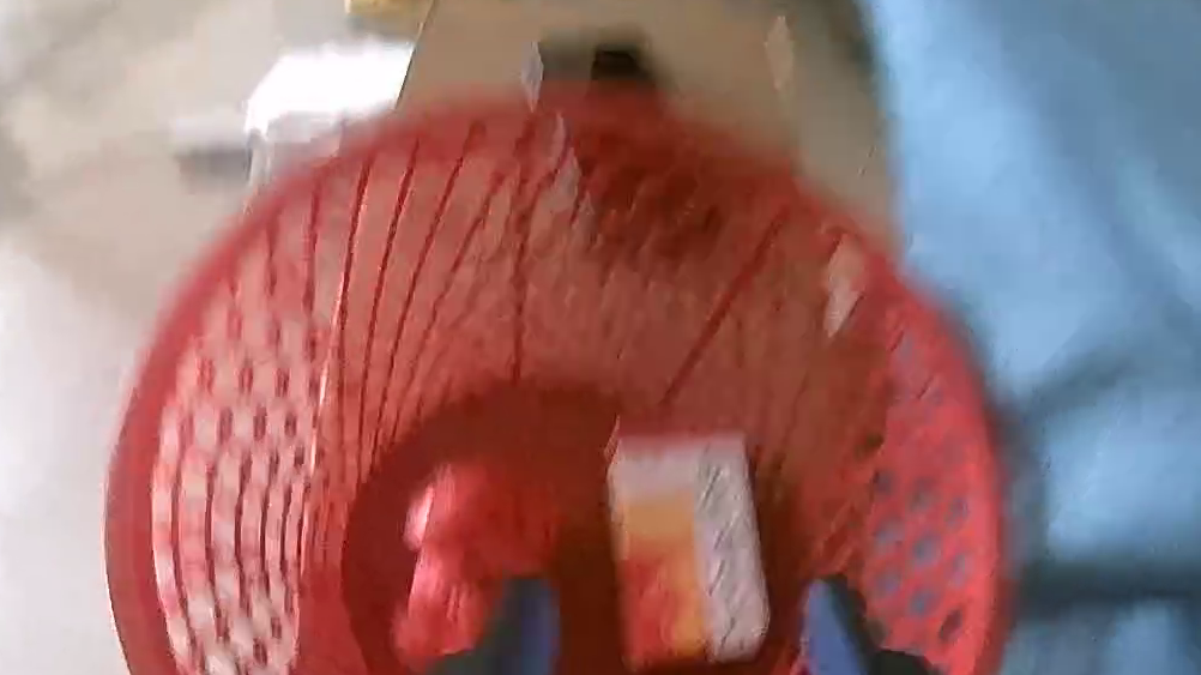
the small box how wide
(Unit: centimeters) Round it. Number only.
5
length the small box please
(Unit: centimeters) Round it. Number only.
8
